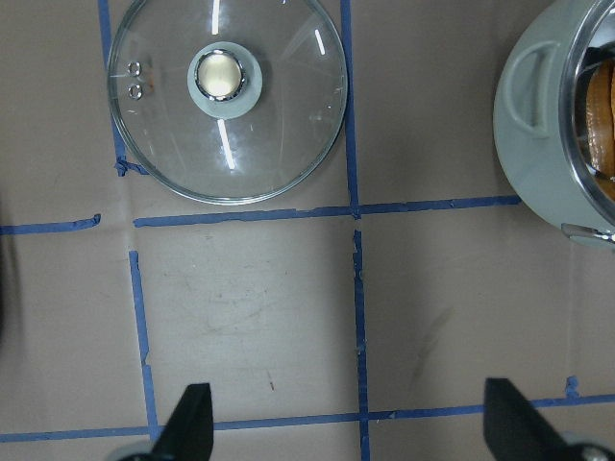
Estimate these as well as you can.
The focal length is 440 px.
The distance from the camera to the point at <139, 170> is 459 mm.
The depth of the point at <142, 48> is 441 mm.
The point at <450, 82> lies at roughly 454 mm from the camera.
